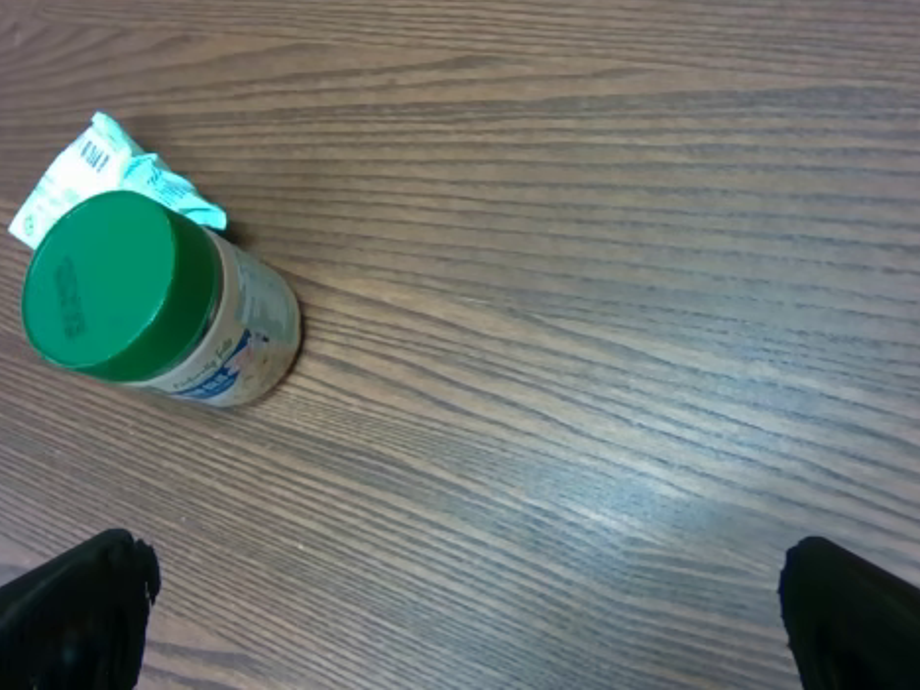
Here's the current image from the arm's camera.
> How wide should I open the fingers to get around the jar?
Roughly 6.1 centimetres
